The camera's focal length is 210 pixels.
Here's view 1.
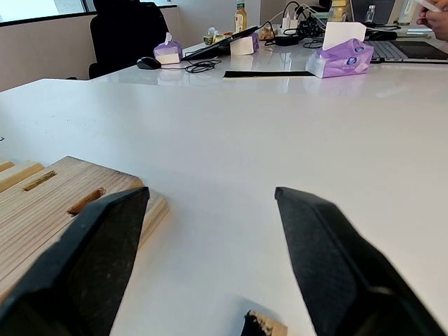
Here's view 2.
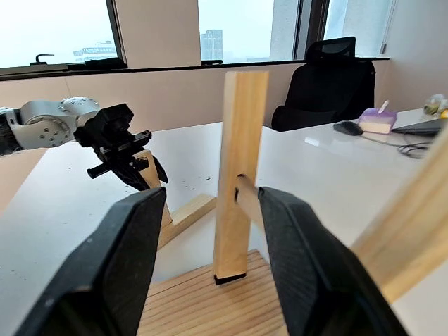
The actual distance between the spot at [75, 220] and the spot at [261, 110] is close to 37 cm.
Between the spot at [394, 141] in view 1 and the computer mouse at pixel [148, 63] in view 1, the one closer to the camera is the spot at [394, 141] in view 1.
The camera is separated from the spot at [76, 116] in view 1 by 47 cm.
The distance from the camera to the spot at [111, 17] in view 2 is 121 cm.
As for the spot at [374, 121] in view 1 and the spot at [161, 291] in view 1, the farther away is the spot at [374, 121] in view 1.
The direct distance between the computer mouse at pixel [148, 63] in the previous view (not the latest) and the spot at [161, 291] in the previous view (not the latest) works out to 85 cm.
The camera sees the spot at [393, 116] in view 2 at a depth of 73 cm.
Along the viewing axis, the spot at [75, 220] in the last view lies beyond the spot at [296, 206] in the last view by 28 cm.
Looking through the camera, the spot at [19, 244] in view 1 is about 17 cm away.
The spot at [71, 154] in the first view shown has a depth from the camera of 33 cm.
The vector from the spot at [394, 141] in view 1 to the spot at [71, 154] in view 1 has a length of 47 cm.
